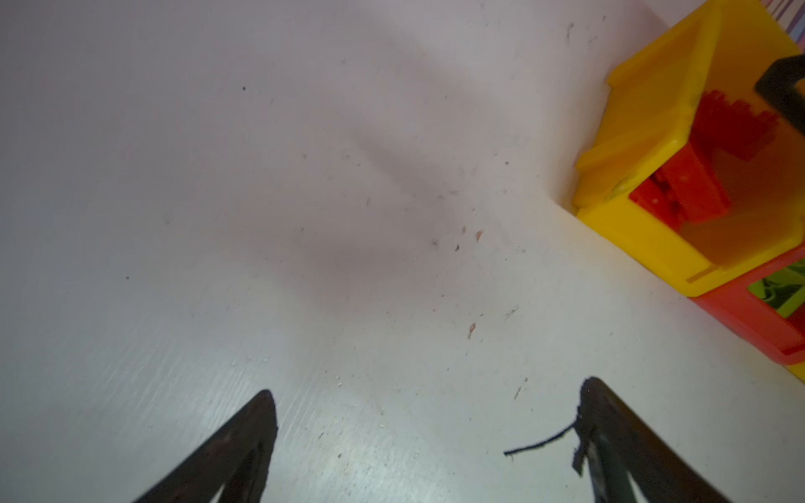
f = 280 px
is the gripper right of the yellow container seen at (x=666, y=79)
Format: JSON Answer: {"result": false}
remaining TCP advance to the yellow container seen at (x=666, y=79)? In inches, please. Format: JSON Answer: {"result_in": 6.3}
